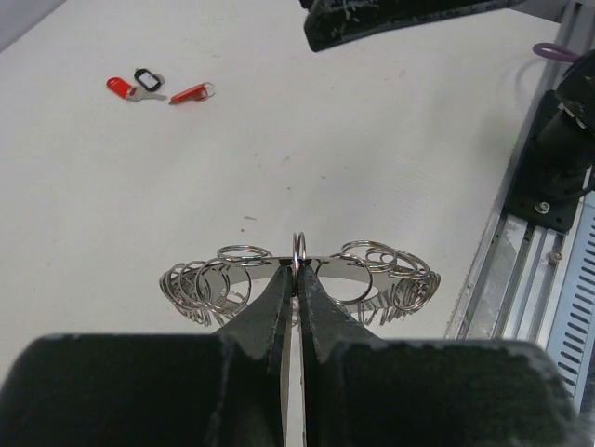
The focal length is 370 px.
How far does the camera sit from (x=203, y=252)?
39.1cm

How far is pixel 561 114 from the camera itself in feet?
1.226

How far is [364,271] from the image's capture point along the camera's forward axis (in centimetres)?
16.0

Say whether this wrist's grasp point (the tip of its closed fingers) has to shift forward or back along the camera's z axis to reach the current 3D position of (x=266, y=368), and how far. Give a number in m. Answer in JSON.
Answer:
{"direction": "back", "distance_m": 0.103}

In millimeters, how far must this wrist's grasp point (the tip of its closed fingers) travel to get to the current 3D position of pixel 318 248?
242

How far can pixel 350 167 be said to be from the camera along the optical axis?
43.2cm

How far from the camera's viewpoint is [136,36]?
0.537 meters

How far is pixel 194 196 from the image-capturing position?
0.420 metres

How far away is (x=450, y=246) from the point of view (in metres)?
0.388

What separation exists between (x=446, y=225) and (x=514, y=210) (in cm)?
7.8

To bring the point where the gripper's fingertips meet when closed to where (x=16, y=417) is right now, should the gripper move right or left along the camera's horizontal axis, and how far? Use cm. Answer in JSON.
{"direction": "left", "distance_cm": 2.4}

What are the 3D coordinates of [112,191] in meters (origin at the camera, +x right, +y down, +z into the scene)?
(-0.217, -0.042, 0.425)

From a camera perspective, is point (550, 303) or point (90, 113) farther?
point (90, 113)

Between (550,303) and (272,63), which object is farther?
(272,63)

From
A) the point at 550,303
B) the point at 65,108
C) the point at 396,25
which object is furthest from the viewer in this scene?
the point at 65,108

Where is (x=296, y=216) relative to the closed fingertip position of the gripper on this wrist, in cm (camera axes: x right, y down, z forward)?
(-0.2, -3.0, 25.7)

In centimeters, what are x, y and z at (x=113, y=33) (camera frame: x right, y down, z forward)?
(-27.7, -29.1, 54.2)

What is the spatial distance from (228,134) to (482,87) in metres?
0.342

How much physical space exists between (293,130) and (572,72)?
289 mm

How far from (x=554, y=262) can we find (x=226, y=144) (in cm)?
39.1

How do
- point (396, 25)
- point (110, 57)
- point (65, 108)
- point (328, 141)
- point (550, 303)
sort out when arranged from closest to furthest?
1. point (396, 25)
2. point (550, 303)
3. point (328, 141)
4. point (65, 108)
5. point (110, 57)

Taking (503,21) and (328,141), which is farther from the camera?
(503,21)

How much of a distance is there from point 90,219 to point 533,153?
516mm

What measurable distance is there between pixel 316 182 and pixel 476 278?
0.656 feet

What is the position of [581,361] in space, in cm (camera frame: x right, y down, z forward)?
(26.7, 12.6, 33.9)

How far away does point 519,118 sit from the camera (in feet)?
1.501

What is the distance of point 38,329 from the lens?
1.181 feet
